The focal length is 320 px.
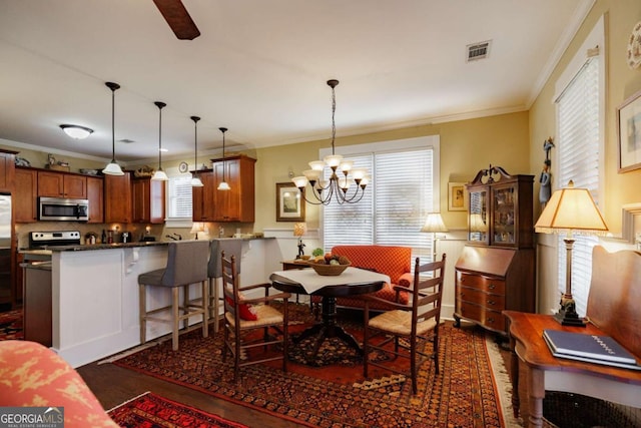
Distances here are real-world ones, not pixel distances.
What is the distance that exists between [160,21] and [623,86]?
2.85 meters

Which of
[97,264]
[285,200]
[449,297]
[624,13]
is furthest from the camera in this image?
[285,200]

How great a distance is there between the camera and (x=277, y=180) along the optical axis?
5.43 m

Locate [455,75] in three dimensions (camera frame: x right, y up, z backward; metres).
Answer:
(1.31, 1.34, -3.08)

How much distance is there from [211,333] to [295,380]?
4.99 feet

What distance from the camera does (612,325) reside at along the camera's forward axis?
147 cm

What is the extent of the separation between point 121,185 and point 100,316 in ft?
14.3

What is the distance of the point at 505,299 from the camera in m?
3.20

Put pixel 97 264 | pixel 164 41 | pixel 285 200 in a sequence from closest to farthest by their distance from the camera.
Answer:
pixel 164 41
pixel 97 264
pixel 285 200

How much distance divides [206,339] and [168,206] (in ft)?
12.9

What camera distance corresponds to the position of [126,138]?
17.4ft

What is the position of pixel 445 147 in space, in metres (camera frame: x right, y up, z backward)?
(1.66, 0.88, -4.23)

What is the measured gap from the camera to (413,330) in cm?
240

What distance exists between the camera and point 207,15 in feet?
7.05

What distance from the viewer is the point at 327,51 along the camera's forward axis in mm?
2631

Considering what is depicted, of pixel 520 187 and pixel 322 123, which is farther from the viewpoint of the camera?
pixel 322 123

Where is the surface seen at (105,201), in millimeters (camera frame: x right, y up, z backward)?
(-4345, 243, -6414)

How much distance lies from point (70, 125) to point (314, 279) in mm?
4270

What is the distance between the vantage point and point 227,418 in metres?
2.08

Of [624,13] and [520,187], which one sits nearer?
[624,13]

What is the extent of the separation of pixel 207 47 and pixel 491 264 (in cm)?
342

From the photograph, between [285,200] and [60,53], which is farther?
[285,200]

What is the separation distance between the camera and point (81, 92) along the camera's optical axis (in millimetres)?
3404
